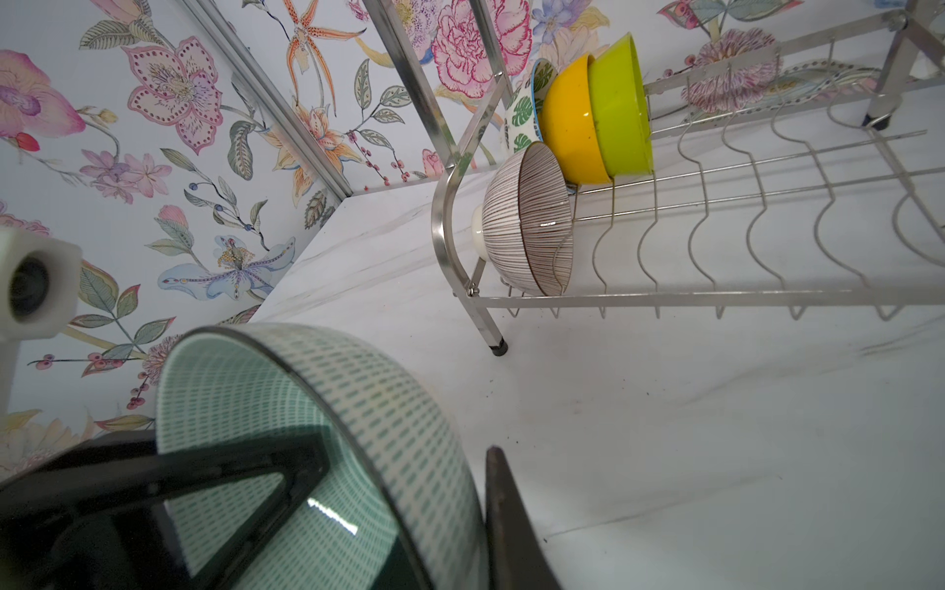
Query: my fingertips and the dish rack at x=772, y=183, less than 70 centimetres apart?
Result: yes
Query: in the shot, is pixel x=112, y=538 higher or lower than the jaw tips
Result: Pixel x=112, y=538 is lower in the shot.
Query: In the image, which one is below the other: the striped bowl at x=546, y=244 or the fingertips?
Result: The fingertips appear below the striped bowl at x=546, y=244 in the image.
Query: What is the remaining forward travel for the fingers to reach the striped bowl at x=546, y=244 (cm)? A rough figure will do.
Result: The striped bowl at x=546, y=244 is 22 centimetres ahead.
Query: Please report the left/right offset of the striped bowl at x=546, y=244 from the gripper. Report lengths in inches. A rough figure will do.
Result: 3 inches right.
